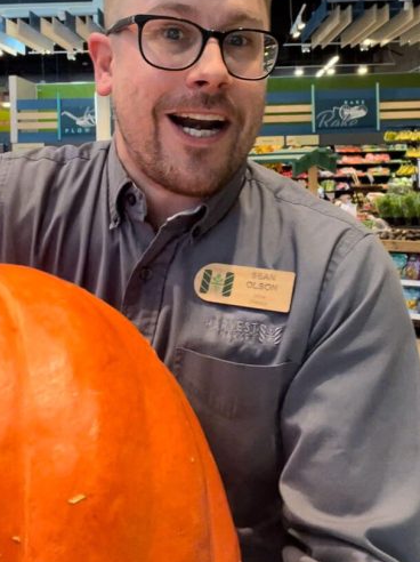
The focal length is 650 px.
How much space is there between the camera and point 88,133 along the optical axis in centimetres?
1335

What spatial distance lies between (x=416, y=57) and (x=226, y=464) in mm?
23583

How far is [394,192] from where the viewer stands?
8.20 m

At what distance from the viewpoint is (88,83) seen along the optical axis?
14199mm

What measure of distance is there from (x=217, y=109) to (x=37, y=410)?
60 cm

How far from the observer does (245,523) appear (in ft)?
3.37

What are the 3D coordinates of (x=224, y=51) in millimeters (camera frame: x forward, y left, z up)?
(1007, -23, 361)

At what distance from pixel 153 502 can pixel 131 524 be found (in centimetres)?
4

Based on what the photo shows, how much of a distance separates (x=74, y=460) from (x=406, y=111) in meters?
16.4

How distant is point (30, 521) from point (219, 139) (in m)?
0.66

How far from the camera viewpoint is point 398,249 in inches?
248

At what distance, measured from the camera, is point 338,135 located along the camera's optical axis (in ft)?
52.2

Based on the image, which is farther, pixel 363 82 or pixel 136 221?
pixel 363 82

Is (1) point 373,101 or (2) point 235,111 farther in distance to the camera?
(1) point 373,101

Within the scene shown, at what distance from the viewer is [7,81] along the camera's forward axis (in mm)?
20312

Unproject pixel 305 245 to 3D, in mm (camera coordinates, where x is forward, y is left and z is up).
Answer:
(1049, -154, 58)

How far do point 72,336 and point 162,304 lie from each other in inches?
15.4

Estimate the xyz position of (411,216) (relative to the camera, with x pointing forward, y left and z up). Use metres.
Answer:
(7.00, -2.18, 0.70)

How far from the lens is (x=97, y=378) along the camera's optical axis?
2.03ft

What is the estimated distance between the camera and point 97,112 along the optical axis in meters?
10.6

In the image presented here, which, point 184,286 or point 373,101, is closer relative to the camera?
point 184,286
